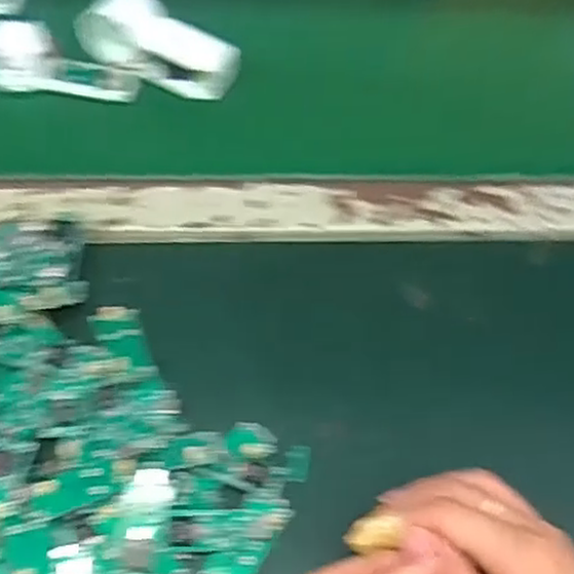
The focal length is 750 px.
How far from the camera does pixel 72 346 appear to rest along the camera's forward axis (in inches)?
15.34

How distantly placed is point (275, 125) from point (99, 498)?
579mm

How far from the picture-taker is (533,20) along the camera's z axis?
753mm

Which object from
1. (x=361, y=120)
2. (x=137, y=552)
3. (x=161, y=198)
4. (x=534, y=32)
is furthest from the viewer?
(x=361, y=120)

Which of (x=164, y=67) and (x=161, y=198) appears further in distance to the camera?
(x=164, y=67)

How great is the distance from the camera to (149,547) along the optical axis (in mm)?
330

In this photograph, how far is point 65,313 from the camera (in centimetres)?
40.6

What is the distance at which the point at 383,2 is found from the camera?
31.38 inches

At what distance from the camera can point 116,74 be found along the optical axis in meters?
0.512

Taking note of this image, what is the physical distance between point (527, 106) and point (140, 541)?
61.7 centimetres

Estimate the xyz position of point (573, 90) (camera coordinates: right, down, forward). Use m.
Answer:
(0.277, -0.187, 0.756)

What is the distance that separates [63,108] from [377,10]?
33.3 centimetres

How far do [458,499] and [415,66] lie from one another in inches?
22.86

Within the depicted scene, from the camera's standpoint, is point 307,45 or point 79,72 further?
point 307,45

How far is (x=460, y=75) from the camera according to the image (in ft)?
2.603

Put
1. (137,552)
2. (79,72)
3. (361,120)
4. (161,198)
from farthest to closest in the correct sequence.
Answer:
(361,120), (79,72), (161,198), (137,552)

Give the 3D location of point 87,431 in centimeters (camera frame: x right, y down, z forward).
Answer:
(-10.1, 7.3, 36.9)

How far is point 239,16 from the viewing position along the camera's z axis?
0.825m

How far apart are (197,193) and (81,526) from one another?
0.215 meters

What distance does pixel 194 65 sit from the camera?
510 millimetres

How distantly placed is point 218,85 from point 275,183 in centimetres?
9.0

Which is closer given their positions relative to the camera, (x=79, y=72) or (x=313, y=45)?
(x=79, y=72)

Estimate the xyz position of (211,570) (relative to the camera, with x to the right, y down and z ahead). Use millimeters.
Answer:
(-36, 134, 339)
